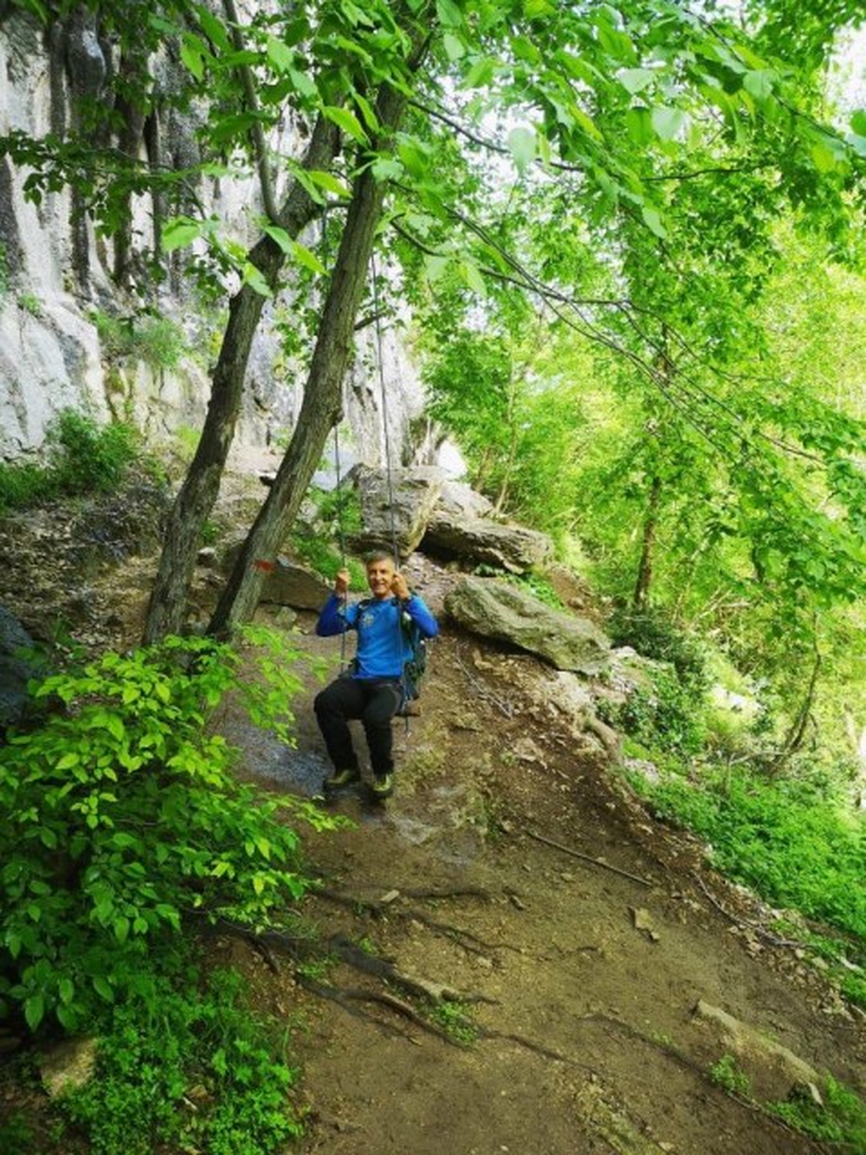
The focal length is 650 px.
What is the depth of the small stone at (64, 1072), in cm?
269.1
